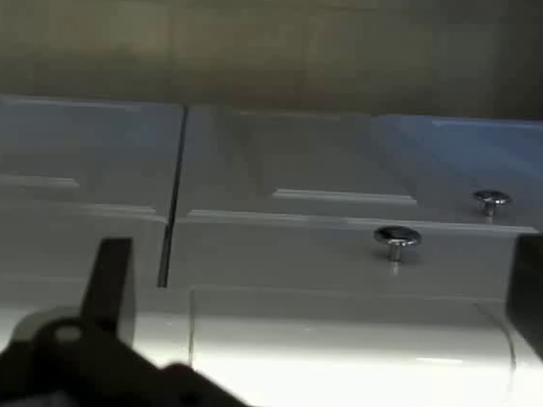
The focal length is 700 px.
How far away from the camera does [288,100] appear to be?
119.6 cm

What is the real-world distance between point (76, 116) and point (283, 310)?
0.638 metres

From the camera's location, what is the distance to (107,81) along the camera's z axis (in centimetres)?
116.3

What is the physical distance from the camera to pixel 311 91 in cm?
119.4

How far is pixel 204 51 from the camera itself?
1158mm

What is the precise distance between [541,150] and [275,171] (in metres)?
0.365

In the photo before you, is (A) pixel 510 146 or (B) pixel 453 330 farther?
(A) pixel 510 146

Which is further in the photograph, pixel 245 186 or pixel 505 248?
pixel 245 186

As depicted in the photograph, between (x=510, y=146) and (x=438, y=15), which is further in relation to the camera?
(x=438, y=15)

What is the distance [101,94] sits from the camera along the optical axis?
1169mm

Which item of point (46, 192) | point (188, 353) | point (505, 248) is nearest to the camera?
point (188, 353)

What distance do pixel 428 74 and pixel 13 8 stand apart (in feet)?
2.285

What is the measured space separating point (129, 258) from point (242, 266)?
284mm

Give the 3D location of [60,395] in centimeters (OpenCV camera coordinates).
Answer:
(-3.3, 3.0, 10.7)

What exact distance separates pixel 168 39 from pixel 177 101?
4.17 inches

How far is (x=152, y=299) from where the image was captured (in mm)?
363

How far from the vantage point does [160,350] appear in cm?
33.5

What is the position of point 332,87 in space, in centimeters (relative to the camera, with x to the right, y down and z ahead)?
(10.1, -19.5, 119.3)

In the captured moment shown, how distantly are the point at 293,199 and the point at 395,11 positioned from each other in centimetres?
67.9

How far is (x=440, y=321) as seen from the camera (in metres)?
0.369

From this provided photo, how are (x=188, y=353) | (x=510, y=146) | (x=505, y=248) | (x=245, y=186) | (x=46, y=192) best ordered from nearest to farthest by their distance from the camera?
(x=188, y=353) → (x=505, y=248) → (x=46, y=192) → (x=245, y=186) → (x=510, y=146)

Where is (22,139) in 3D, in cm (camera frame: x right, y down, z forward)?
(-27.4, -7.0, 74.7)

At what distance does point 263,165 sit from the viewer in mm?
703
